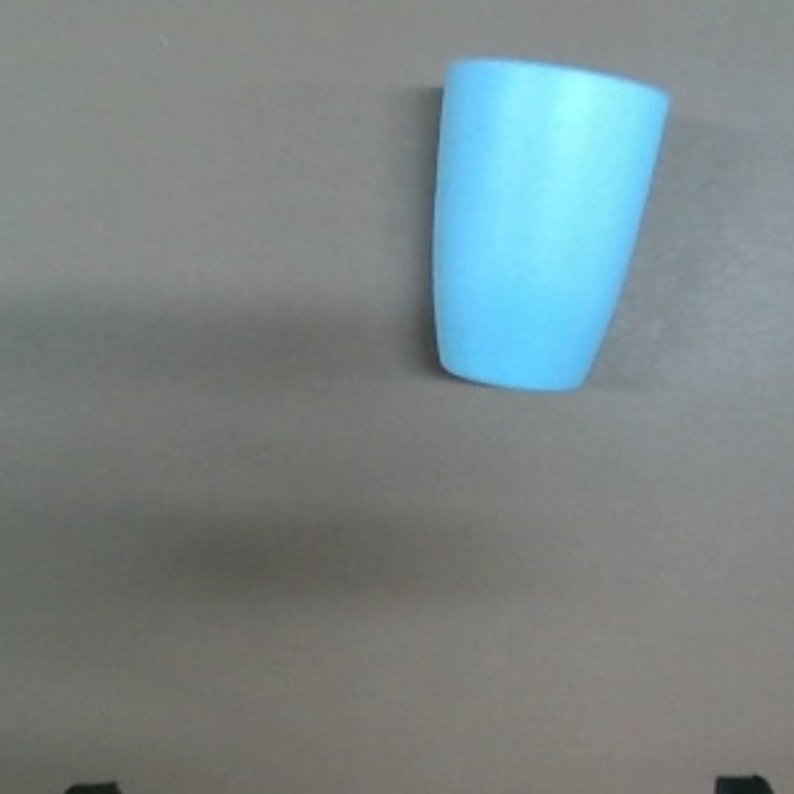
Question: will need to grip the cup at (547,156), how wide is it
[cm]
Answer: approximately 7 centimeters

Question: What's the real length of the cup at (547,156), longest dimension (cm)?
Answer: approximately 11 centimeters

